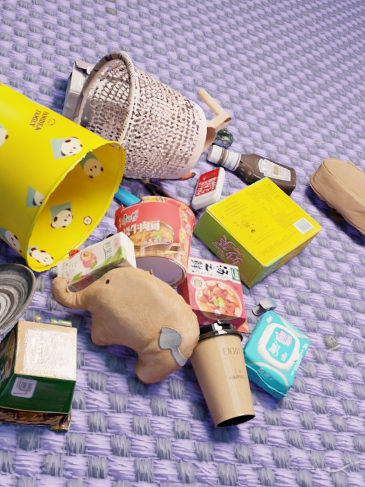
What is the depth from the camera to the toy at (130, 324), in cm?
90.8
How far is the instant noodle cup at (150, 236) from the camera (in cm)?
101.5
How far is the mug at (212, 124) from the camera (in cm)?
130.5
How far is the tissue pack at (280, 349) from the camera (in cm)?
100.6
